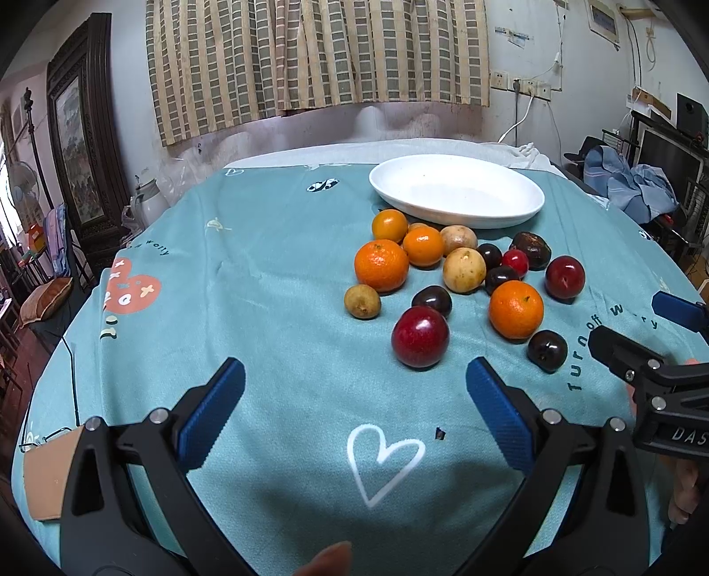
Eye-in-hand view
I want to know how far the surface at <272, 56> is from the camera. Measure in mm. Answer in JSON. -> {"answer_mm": 693}
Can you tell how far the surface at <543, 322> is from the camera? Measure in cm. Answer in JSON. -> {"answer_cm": 18.1}
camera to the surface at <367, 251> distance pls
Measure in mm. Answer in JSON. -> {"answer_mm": 223}
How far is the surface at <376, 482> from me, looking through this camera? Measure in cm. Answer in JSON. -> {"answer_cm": 11.5}
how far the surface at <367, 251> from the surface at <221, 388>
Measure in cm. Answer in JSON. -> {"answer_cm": 16.4}
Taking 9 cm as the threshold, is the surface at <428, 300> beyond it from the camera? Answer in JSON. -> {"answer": true}
